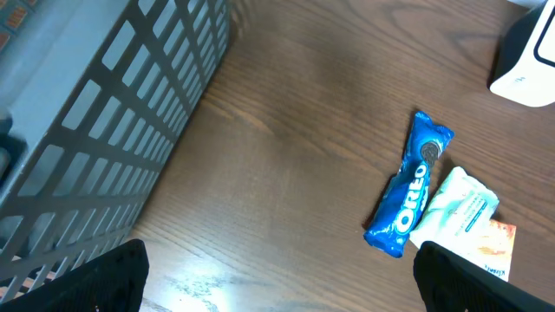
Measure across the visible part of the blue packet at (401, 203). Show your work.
True size ≈ 18.1 cm
Opposite edges: (382, 250), (435, 124)
Size in pixels = √((435 - 382)² + (250 - 124)²) = 137 px
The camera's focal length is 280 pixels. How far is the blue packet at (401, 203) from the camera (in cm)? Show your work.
Distance = focal length × true size / size in pixels = 280 × 18.1 / 137 = 37.0 cm
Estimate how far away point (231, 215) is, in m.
0.360
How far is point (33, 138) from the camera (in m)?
0.124
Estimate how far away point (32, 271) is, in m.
0.184
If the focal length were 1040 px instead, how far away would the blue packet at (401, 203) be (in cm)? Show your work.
Distance = focal length × true size / size in pixels = 1040 × 18.1 / 137 = 137.4 cm
